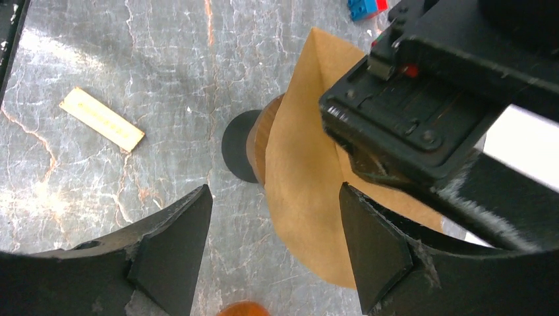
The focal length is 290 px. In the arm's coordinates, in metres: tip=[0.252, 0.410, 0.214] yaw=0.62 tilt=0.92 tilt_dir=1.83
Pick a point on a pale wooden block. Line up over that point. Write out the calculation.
Pale wooden block: pixel (80, 105)
Spot straight below the gripper: (203, 165)
Error right in the picture: about -0.119 m
Error up in the picture: about 0.063 m
Picture right, in the arm's axes = (cos(yaw), sin(yaw)) = (cos(0.62), sin(0.62)) = (0.814, 0.581)
Picture up, in the arm's axes = (-sin(yaw), cos(yaw)) = (-0.581, 0.814)
Move = error right * picture right + error up * picture up = -0.119 * (0.814, 0.581) + 0.063 * (-0.581, 0.814) = (-0.133, -0.018) m
Target = tip + move = (0.252, 0.410) + (-0.133, -0.018) = (0.119, 0.392) m
Distance to move = sqrt((-0.133)^2 + (-0.018)^2) = 0.134 m
Lined up before the move (within 0.02 m)? 0.134 >= 0.02, so no
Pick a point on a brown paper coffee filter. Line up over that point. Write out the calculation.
Brown paper coffee filter: pixel (307, 161)
Spot straight below the gripper: (203, 165)
Error right in the picture: about 0.022 m
Error up in the picture: about 0.015 m
Picture right, in the arm's axes = (cos(yaw), sin(yaw)) = (cos(0.62), sin(0.62)) = (0.814, 0.581)
Picture up, in the arm's axes = (-sin(yaw), cos(yaw)) = (-0.581, 0.814)
Move = error right * picture right + error up * picture up = 0.022 * (0.814, 0.581) + 0.015 * (-0.581, 0.814) = (0.009, 0.025) m
Target = tip + move = (0.252, 0.410) + (0.009, 0.025) = (0.261, 0.435) m
Distance to move = sqrt(0.009^2 + 0.025^2) = 0.027 m
Lined up before the move (within 0.02 m)? 0.027 >= 0.02, so no
